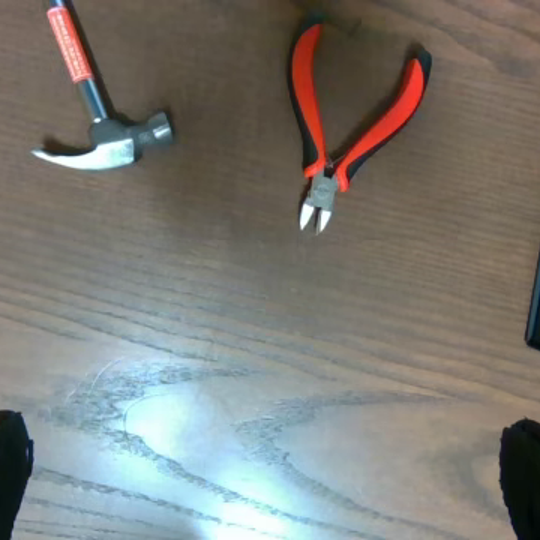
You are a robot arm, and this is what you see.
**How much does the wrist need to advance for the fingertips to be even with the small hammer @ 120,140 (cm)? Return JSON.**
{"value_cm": 16.5}

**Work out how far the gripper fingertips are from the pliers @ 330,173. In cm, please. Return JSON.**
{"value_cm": 17.7}

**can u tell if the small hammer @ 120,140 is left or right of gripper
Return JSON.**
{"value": "left"}

